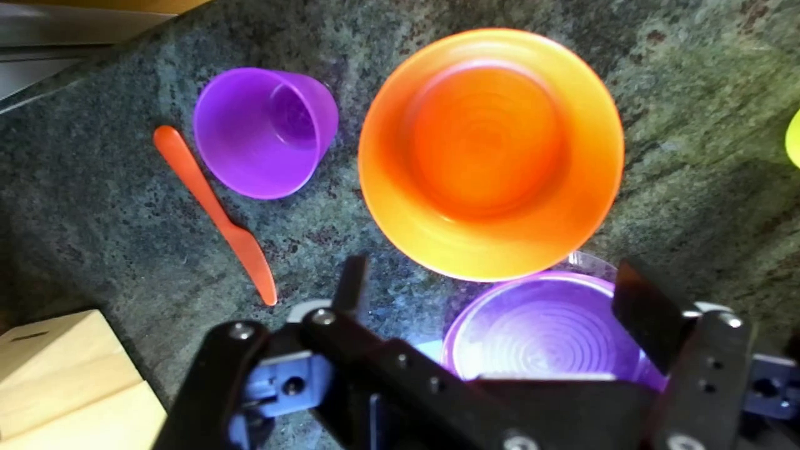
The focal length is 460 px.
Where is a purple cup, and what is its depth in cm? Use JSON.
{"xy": [262, 134], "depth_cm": 33.4}
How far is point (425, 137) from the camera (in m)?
0.25
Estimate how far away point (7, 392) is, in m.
0.34
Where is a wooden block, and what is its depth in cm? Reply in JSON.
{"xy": [75, 388], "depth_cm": 39.6}
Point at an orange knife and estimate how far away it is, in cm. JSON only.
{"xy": [222, 219], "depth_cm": 38.5}
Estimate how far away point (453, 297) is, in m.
0.39
